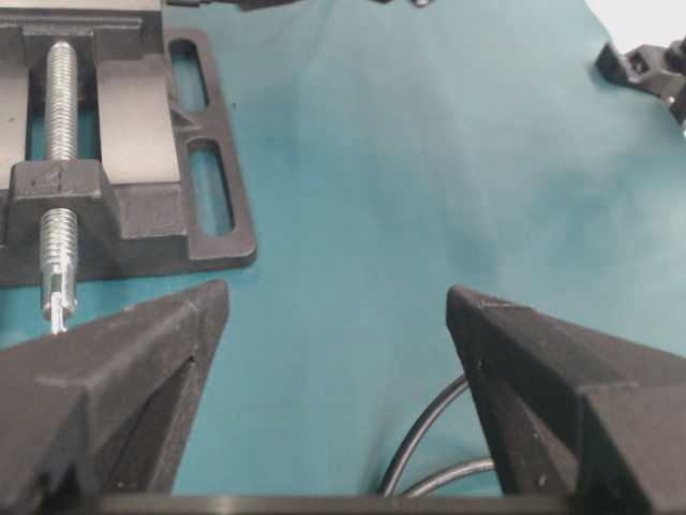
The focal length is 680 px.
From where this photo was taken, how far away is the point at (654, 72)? About 48.7 centimeters
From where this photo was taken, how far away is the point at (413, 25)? About 49.7 centimeters
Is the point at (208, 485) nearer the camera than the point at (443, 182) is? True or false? True
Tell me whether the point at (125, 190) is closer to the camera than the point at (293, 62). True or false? True
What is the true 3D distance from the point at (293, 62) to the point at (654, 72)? About 26.1 centimeters
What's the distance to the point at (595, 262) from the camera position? About 37.2 centimeters
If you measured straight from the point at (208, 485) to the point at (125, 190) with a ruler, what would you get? About 13.3 centimeters
